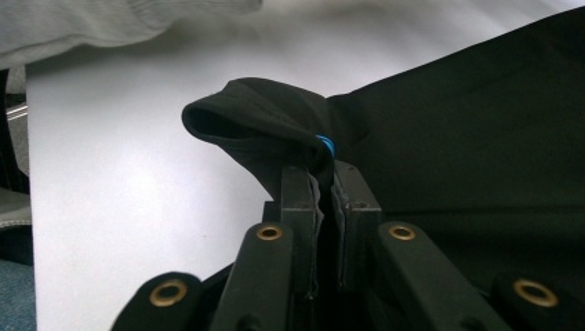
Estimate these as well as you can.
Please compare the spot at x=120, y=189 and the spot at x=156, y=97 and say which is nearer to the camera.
the spot at x=120, y=189
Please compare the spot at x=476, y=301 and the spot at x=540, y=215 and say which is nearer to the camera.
the spot at x=476, y=301
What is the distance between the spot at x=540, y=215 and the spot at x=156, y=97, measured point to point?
About 204 mm.
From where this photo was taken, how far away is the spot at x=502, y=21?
That's 186 mm.
